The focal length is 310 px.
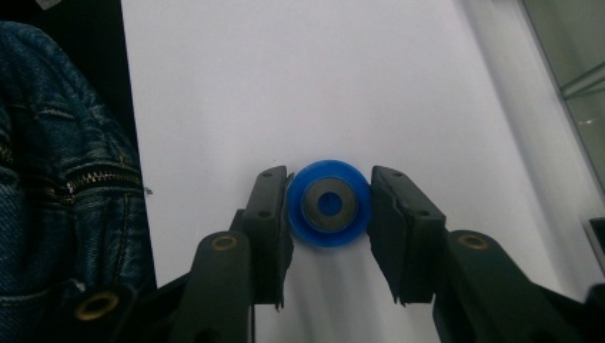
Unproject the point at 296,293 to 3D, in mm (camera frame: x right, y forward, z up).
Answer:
(-2, 107, -42)

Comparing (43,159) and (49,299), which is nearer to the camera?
(49,299)

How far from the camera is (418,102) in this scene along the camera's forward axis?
119 millimetres

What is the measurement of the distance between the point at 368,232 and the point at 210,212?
57 millimetres

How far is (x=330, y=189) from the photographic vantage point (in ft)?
0.283

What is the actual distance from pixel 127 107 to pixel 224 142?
0.442 feet

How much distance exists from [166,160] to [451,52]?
119mm

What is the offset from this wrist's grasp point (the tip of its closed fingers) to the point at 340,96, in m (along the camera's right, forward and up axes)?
(0.006, 0.008, 0.035)

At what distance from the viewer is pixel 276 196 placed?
7.7 cm

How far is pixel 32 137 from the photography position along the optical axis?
6.28 inches

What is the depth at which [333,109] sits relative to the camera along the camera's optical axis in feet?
0.390

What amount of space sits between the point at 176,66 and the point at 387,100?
85 millimetres

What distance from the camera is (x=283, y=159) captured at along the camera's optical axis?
0.380 ft

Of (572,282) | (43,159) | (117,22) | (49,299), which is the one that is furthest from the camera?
(117,22)

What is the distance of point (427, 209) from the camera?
0.226 feet

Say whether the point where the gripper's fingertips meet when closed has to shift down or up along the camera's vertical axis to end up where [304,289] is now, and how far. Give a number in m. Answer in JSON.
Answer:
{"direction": "down", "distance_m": 0.034}

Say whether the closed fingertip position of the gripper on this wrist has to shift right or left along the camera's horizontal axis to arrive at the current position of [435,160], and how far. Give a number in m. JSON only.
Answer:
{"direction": "right", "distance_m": 0.041}

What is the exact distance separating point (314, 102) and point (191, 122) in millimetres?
48

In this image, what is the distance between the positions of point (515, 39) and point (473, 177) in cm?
6.1

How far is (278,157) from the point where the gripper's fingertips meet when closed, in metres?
0.021

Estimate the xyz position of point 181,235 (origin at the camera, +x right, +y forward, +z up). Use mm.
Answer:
(-43, 111, -23)

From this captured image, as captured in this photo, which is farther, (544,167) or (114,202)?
(114,202)

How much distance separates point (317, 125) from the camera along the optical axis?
0.118 m

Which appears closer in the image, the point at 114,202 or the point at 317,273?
the point at 317,273

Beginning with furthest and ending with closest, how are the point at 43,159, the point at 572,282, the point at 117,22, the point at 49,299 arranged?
the point at 117,22 > the point at 43,159 > the point at 49,299 > the point at 572,282

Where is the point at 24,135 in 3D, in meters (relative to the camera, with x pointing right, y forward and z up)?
(-0.140, 0.156, 0.018)

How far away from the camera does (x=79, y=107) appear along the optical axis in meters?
0.181
